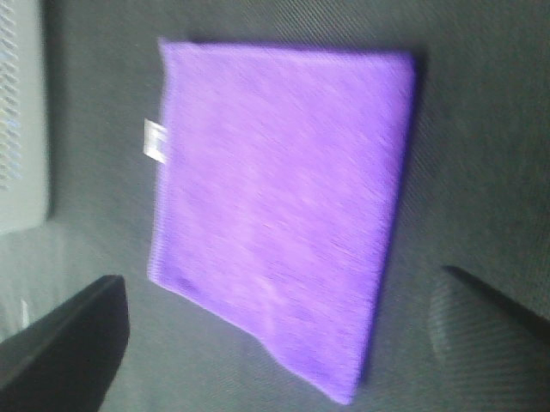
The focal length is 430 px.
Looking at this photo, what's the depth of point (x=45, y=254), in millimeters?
It's roughly 420 mm from the lens.
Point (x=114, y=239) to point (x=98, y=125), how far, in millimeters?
Just about 88 mm.
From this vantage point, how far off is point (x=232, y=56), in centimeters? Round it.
The depth is 22 cm.
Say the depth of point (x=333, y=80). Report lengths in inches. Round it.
The depth is 7 in.
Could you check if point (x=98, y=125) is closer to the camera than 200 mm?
No.
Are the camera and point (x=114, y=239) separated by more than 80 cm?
No.
